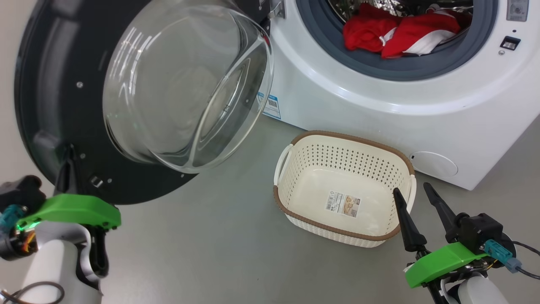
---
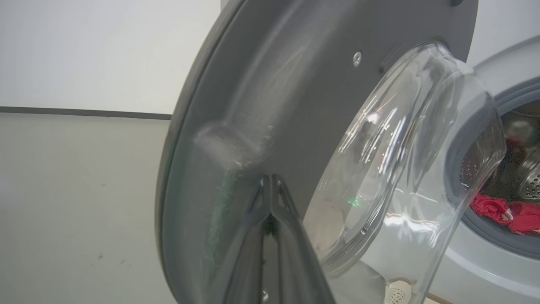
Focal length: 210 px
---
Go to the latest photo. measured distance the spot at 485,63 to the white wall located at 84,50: 1.647 meters
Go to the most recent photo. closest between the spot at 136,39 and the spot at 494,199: the spot at 494,199
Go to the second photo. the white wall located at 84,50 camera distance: 1.085 meters
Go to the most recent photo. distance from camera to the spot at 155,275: 0.522 meters
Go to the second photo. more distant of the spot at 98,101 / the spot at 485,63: the spot at 98,101
